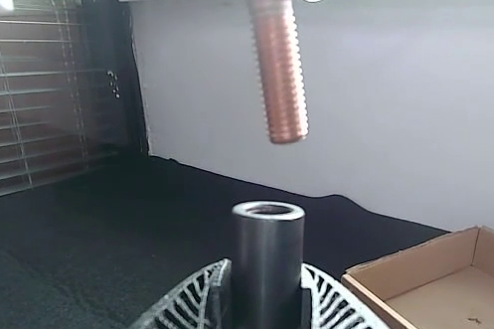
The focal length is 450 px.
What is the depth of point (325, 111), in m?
0.560
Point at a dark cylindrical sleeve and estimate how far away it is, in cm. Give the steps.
Position in the image: (267, 234)
Edge pixels: (231, 273), (300, 278)
Apparent span = sqrt((300 - 231)**2 + (278 - 273)**2) = 69 px
Real span ~ 1.9 cm
Distance = focal length * real span / apparent span = 450 * 1.9 / 69 = 12.4 cm
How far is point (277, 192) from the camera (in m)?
0.626
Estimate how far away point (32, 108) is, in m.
0.655
